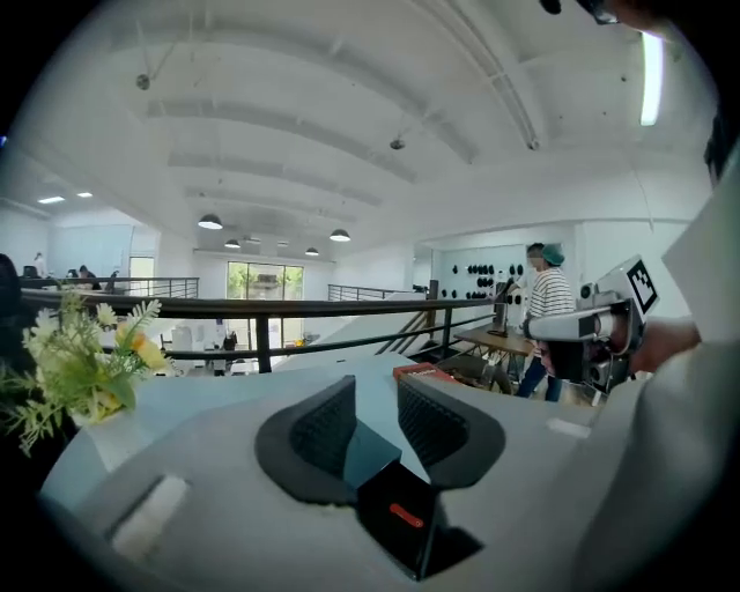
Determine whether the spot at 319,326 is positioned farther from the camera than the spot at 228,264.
Yes
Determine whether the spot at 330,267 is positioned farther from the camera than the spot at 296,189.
Yes
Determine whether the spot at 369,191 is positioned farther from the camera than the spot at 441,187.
Yes
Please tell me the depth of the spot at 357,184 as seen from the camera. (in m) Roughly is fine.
4.2 m
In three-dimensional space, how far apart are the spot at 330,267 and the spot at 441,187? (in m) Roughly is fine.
5.1 m
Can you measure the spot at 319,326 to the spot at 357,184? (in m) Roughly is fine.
5.8 m
